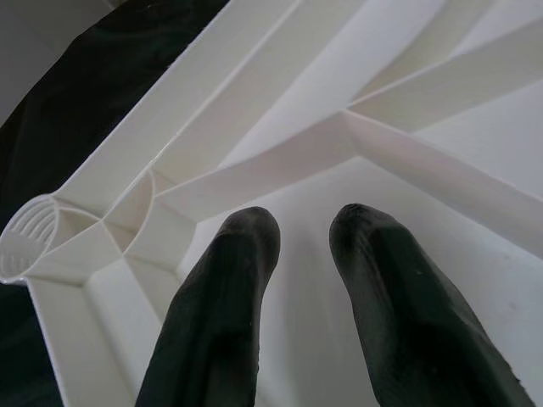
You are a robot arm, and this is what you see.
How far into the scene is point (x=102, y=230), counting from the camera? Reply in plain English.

I'd say 167 millimeters.

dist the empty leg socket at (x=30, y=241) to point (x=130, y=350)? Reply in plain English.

It's about 91 millimeters.

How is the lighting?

The lighting is dim, with soft shadows on the white plastic.

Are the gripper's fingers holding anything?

No, nothing.

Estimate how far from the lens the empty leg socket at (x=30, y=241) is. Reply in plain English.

186 millimeters or so.

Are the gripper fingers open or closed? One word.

Open

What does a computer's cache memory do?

Stores frequently used data for faster access

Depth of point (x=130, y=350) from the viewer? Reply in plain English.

I'd estimate 149 millimeters.

